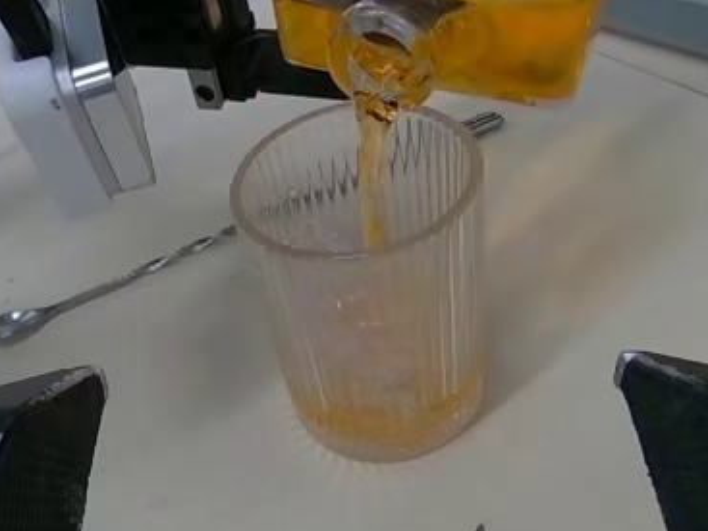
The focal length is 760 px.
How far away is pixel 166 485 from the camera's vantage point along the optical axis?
0.247 metres

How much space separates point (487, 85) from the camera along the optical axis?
21.0cm

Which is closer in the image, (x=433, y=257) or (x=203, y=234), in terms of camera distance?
(x=433, y=257)

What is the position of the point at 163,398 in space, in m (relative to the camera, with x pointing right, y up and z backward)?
(-0.070, -0.049, -0.274)

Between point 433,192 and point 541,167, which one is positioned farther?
point 541,167

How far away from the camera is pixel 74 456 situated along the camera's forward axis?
87mm

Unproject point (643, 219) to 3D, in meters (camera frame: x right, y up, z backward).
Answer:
(0.114, 0.018, -0.311)

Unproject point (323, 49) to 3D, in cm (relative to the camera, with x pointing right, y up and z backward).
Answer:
(-0.9, 5.8, -20.9)

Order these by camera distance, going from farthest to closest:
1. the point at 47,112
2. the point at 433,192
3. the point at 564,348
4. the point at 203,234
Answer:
the point at 203,234
the point at 564,348
the point at 433,192
the point at 47,112

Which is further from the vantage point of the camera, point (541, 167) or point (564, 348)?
point (541, 167)

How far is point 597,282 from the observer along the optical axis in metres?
0.290

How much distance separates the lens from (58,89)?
0.589 feet

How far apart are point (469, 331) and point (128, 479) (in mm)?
126

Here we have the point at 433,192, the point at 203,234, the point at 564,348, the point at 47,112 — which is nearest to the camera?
the point at 47,112

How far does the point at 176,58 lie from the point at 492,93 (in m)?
0.093

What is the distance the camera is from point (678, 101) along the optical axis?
364 mm

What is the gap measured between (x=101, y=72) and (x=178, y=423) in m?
0.133

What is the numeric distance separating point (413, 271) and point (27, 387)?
118 mm

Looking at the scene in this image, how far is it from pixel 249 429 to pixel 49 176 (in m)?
0.113

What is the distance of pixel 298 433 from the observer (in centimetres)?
25.8

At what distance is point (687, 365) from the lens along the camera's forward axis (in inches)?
3.73

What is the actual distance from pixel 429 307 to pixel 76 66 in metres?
0.107

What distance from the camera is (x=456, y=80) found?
0.207 meters
